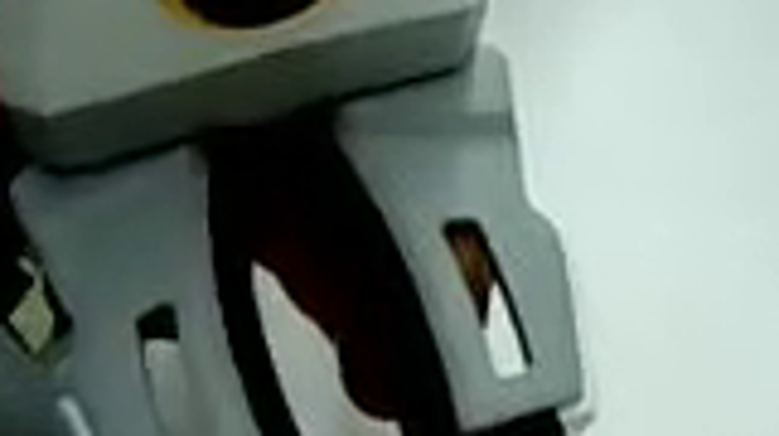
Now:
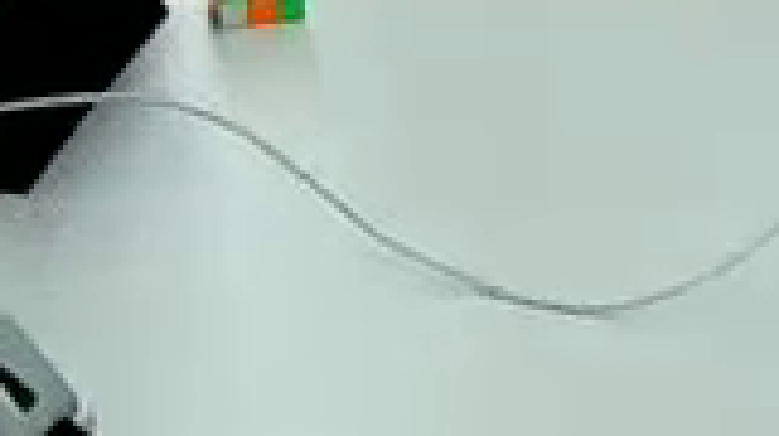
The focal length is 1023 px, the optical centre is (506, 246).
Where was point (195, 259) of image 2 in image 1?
[663, 8]
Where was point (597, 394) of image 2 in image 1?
out of view
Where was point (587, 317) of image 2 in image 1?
out of view
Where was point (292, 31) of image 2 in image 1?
out of view
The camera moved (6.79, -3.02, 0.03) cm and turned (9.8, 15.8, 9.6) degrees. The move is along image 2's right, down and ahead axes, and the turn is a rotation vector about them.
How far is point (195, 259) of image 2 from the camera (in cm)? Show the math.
Match in image 1: (663, 8)
Lens distortion: too large to triangulate
Estimated depth ≈ 40.6 cm
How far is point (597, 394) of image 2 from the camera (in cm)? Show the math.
Match in image 1: out of view, so can't triangulate
Estimated depth ≈ 35.2 cm
